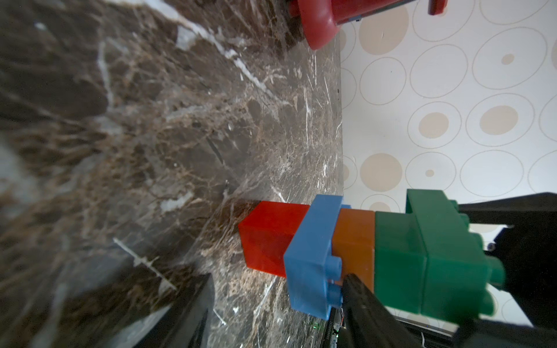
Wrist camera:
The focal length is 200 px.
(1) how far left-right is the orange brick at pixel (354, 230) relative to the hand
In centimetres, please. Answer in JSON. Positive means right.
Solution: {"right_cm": 4.1}
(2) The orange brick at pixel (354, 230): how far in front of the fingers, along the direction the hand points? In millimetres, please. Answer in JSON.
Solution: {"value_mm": 15}
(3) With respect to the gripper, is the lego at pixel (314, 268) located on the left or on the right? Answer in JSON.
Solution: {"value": "right"}
